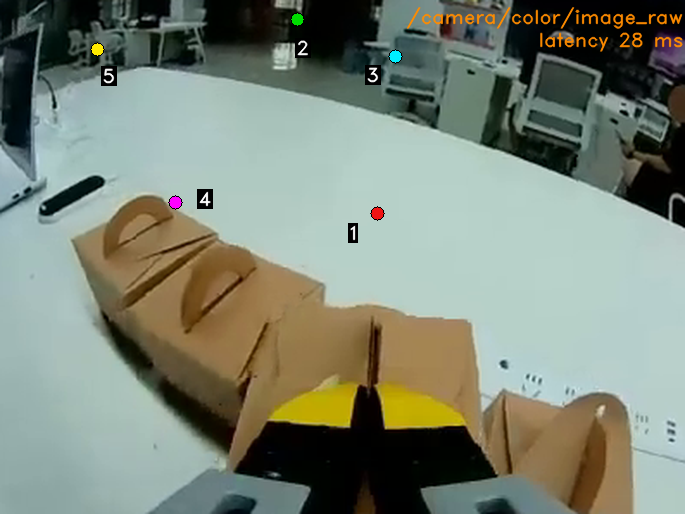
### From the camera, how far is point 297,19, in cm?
446.2

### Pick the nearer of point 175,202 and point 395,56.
point 175,202

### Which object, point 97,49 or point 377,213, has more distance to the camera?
point 97,49

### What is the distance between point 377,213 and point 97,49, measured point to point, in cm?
653.4

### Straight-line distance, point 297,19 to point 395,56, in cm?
277.0

